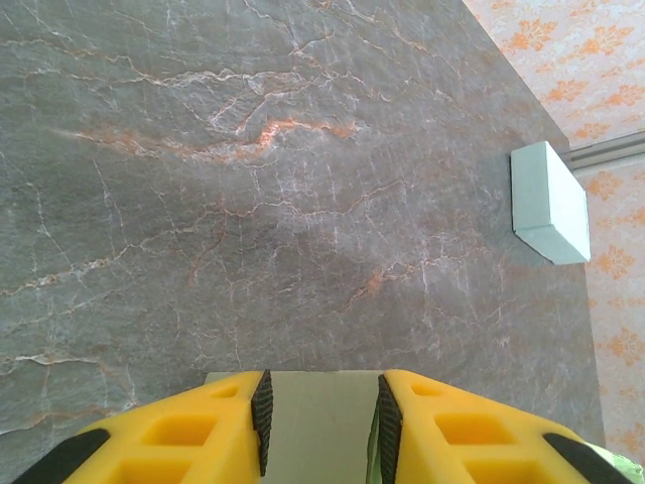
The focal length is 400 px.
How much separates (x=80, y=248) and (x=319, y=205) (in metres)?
0.128

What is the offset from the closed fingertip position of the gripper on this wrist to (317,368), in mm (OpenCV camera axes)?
(-1, 33, 119)

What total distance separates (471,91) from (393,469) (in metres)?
0.429

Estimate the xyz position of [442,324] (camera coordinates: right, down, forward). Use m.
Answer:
(0.098, 0.063, 0.309)

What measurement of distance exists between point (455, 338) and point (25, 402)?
282mm

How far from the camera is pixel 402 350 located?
0.267m

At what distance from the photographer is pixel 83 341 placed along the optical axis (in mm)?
138

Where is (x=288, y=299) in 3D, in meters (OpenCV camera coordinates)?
(-0.015, 0.029, 0.205)

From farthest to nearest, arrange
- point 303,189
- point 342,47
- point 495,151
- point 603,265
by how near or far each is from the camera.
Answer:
point 603,265 > point 495,151 > point 342,47 > point 303,189

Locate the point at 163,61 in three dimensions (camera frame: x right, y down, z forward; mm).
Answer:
(-68, -81, 175)

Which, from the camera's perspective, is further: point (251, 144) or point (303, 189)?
point (303, 189)

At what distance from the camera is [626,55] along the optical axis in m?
0.516

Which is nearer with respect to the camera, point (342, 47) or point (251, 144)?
point (251, 144)

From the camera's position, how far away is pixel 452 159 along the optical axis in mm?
363

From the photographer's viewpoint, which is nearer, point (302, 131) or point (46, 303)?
point (46, 303)

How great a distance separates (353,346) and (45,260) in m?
0.161

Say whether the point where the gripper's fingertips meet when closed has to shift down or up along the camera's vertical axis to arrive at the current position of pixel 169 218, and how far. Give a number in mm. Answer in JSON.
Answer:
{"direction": "up", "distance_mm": 45}

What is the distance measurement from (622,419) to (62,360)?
2.483ft

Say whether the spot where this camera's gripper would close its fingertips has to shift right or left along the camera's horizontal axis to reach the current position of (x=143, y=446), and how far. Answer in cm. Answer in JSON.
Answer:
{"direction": "left", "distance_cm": 2.8}

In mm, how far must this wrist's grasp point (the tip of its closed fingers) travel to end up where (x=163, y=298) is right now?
93

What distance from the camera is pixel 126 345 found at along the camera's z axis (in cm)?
14.7

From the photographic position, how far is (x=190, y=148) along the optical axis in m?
0.179

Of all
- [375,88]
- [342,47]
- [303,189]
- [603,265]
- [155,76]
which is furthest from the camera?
[603,265]

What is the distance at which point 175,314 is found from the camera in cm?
16.3

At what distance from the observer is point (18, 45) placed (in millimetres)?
137

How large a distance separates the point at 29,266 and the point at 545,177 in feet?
1.530

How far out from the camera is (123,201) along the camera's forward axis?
0.154m
